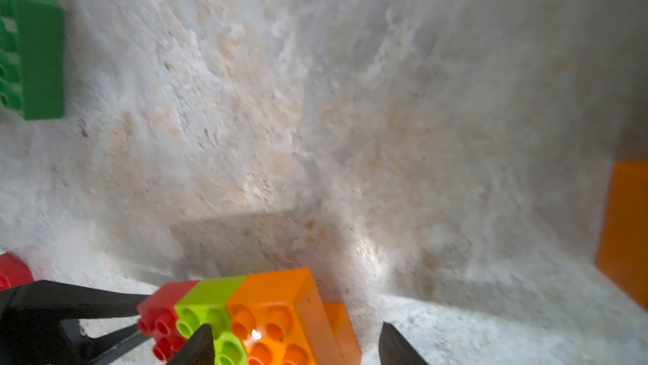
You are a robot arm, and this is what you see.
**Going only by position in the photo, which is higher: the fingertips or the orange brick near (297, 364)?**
In the photo, the fingertips appear higher than the orange brick near (297, 364).

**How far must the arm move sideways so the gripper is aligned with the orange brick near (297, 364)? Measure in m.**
That's 0.001 m right.

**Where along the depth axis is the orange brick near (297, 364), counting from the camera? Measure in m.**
It's about 0.089 m away.

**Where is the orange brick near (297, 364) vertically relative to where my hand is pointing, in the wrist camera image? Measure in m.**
You need 0.004 m down.

